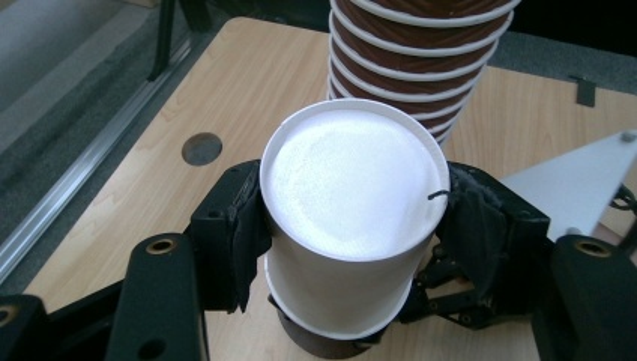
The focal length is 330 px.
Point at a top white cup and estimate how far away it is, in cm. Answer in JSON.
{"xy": [353, 218], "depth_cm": 9.0}
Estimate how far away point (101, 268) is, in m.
0.326
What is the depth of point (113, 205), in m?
0.362
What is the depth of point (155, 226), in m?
0.348
